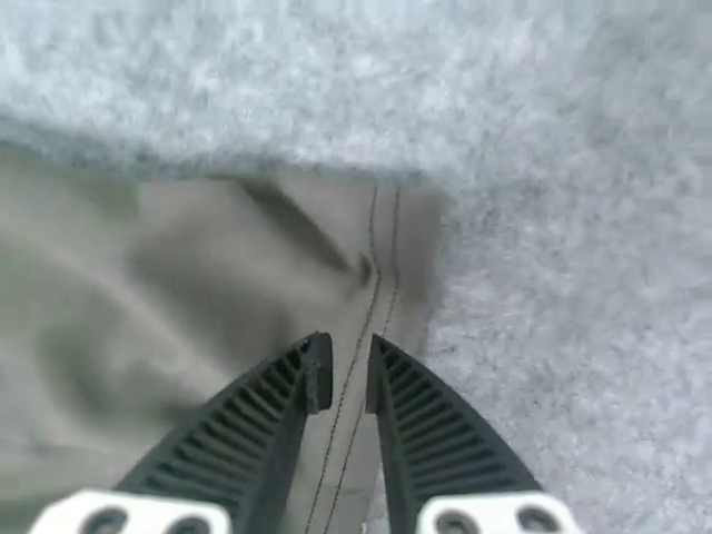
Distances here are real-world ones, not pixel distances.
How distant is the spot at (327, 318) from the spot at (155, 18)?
approximately 9.8 centimeters
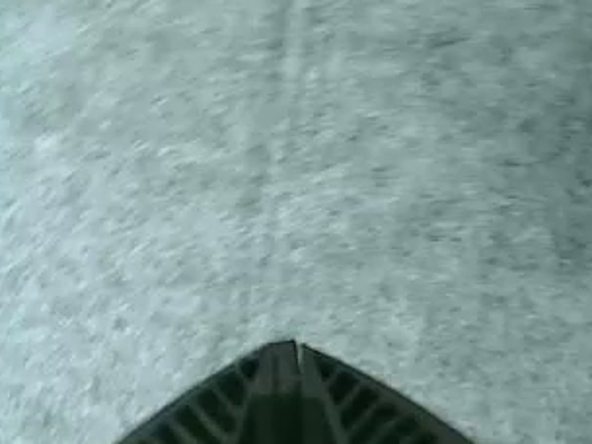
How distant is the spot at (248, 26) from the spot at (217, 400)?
approximately 14.1 centimeters
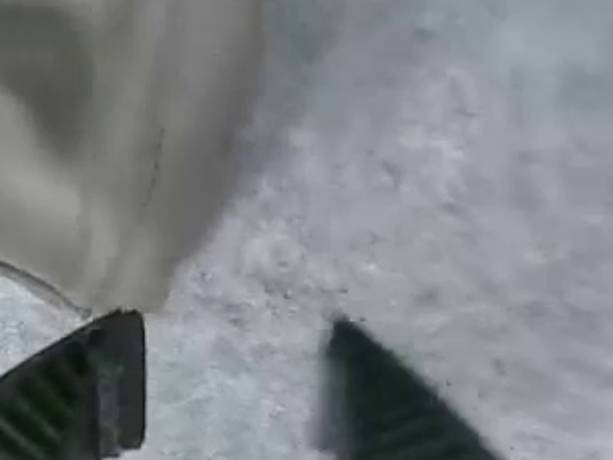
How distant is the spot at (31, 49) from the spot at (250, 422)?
approximately 9.5 centimeters
